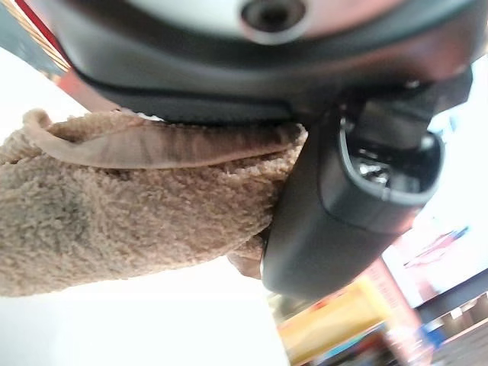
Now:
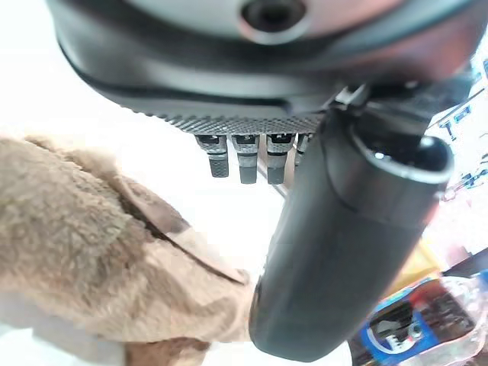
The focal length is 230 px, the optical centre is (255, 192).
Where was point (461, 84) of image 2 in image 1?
on the gripper
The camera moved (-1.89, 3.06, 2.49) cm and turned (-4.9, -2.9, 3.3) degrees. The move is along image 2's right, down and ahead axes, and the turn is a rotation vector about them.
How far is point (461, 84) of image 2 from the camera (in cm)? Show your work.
In image 1: it moves with the camera, so can't triangulate
Estimated depth ≈ 5.2 cm
